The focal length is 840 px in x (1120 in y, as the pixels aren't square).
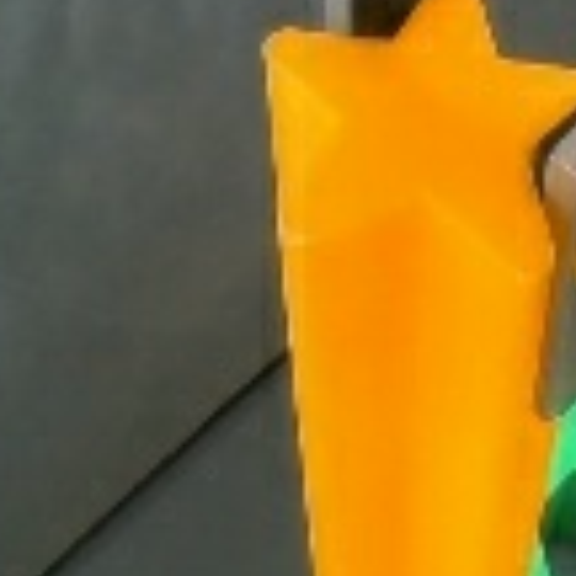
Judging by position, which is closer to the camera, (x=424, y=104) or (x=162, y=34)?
(x=424, y=104)

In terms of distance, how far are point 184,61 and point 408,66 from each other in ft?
1.129

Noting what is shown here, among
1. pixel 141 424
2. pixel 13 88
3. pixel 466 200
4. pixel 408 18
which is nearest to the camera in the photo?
pixel 466 200

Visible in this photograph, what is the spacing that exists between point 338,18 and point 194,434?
35.3 cm

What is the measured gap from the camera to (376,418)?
0.138 meters

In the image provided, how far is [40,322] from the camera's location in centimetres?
43.4

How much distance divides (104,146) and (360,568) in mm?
318

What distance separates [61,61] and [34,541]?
0.177m

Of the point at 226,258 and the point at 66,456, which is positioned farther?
the point at 226,258

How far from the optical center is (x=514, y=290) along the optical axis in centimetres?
11.0

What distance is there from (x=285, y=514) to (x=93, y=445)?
102mm

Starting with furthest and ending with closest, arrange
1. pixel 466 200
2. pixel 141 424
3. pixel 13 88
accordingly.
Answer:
pixel 141 424, pixel 13 88, pixel 466 200

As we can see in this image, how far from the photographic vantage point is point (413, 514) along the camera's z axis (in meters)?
0.154

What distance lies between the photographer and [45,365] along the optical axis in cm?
43.5

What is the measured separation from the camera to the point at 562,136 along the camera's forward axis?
11.2 centimetres

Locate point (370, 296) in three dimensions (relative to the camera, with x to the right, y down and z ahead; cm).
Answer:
(1.2, 0.1, 12.4)

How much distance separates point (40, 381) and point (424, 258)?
345 mm

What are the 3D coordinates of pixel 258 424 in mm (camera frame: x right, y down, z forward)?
(-16, 57, 470)

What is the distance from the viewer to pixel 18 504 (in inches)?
16.95

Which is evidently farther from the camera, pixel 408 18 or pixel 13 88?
pixel 13 88

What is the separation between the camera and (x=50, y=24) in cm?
43.4

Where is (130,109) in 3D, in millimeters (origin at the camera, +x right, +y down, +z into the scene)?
(-77, -66, 450)

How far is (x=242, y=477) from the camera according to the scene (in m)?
0.453
